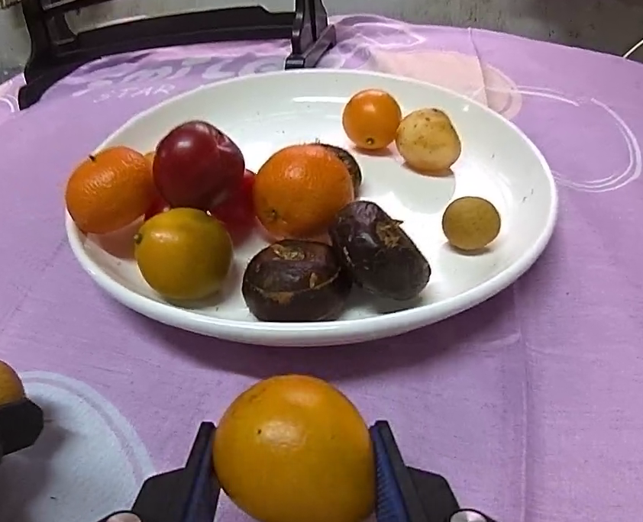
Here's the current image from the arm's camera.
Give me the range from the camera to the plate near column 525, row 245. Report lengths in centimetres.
Approximately 18.5 centimetres.
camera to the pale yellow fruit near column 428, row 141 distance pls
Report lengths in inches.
Approximately 10.1 inches.
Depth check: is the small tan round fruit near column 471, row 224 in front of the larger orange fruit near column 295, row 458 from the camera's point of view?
no
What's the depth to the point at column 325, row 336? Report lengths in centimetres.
About 14.8 centimetres from the camera.
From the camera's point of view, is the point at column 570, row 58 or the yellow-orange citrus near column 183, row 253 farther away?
The point at column 570, row 58 is farther.
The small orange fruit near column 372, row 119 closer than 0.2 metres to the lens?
no
